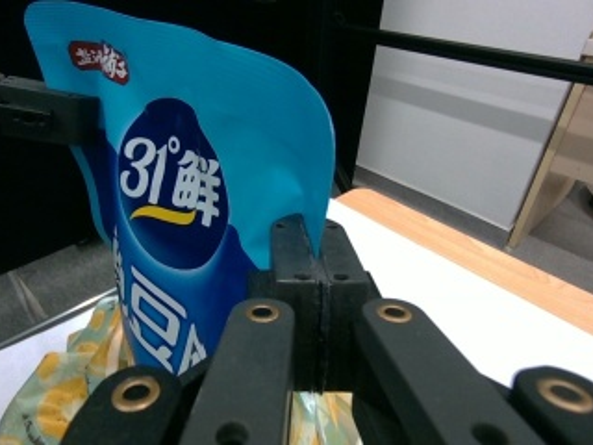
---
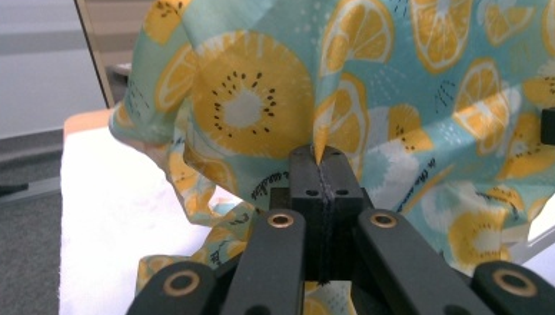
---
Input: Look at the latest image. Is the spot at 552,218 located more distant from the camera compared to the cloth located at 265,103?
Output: yes
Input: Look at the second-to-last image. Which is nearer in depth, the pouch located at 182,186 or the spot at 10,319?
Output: The pouch located at 182,186, by the look of it.
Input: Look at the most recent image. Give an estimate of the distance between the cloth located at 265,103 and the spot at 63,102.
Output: roughly 1.541 metres
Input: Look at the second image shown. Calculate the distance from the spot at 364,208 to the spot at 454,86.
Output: My estimate is 0.093 metres.
